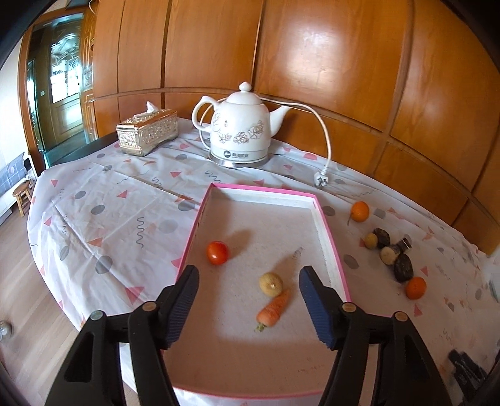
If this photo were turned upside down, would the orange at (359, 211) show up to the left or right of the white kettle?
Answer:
left
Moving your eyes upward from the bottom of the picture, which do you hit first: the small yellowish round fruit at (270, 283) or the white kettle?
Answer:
the small yellowish round fruit
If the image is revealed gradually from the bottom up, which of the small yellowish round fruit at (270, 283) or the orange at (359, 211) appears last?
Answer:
the orange
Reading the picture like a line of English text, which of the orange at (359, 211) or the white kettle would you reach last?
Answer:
the orange
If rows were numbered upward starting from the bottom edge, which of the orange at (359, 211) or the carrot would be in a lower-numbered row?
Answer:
the carrot
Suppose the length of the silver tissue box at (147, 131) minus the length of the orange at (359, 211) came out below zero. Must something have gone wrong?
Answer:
yes
